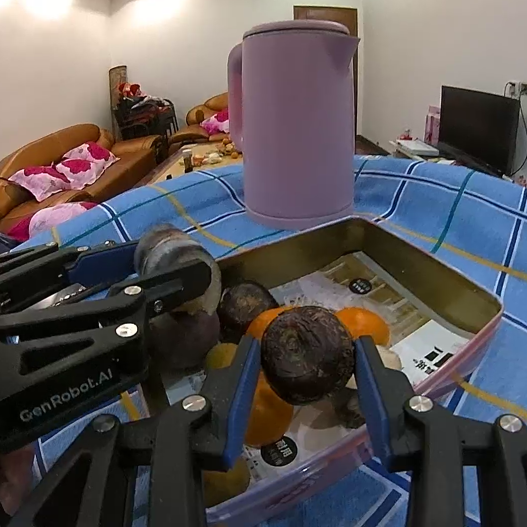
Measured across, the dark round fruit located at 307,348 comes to 3.7 centimetres.
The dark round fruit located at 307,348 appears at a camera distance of 11.4 centimetres.
